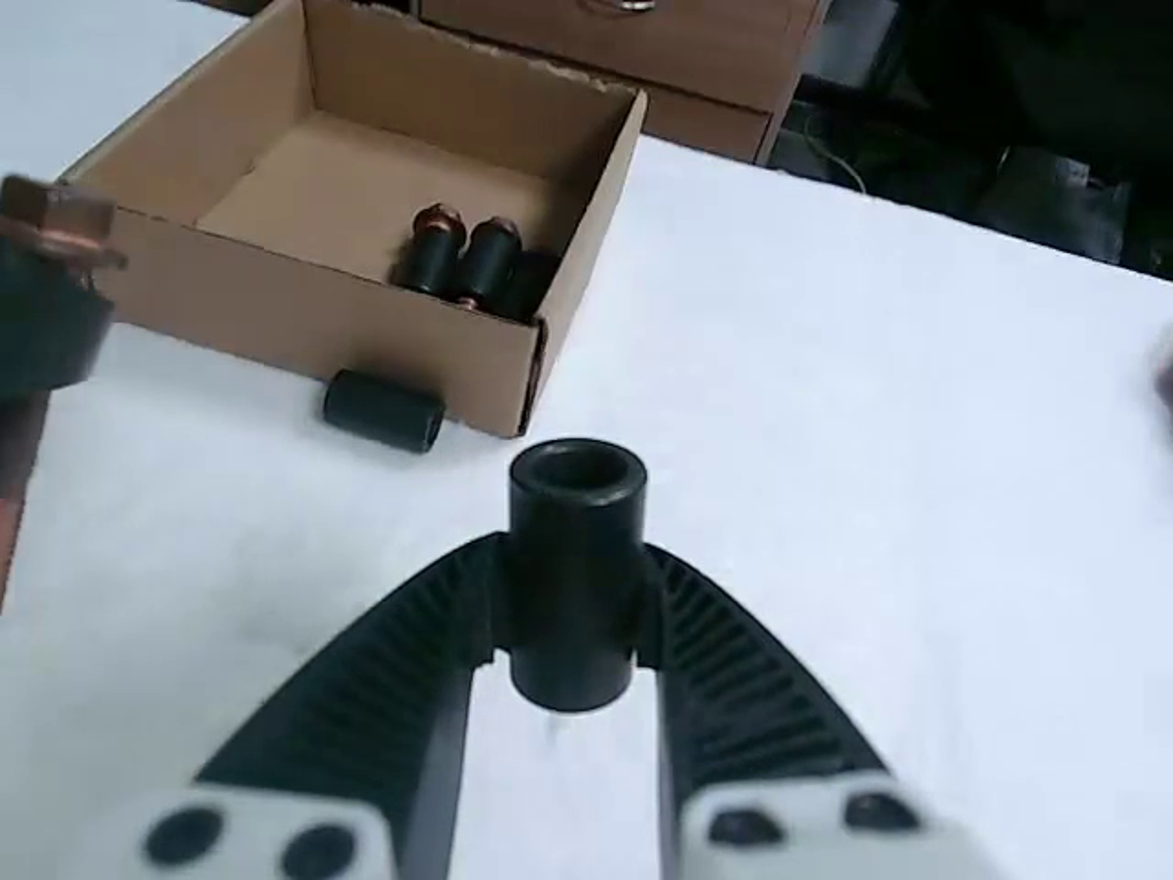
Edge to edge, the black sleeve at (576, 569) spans 2.3 centimetres.
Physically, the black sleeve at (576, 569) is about 4.4 centimetres in length.
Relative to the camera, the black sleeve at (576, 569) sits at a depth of 12.0 centimetres.
